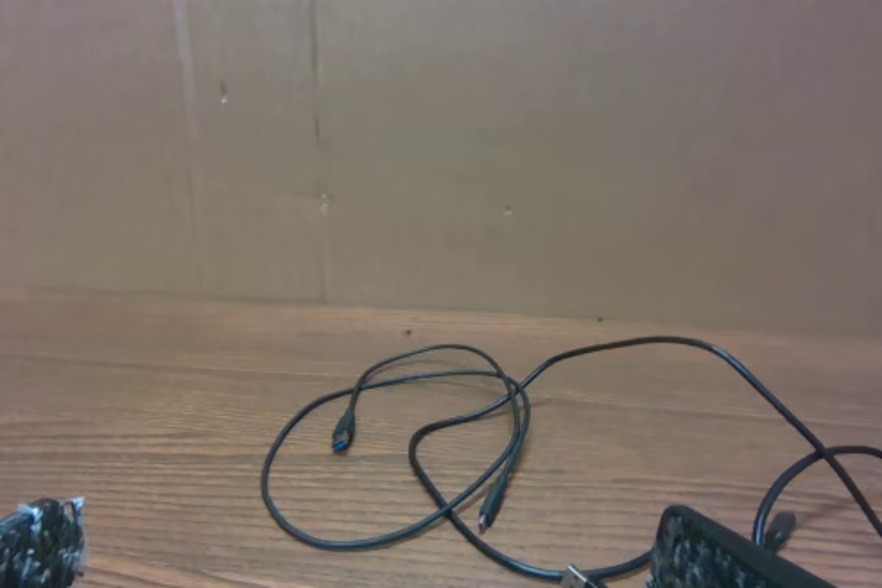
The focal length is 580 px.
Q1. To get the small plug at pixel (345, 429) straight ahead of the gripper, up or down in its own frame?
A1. down

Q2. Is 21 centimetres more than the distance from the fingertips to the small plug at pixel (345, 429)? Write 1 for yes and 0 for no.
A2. 0

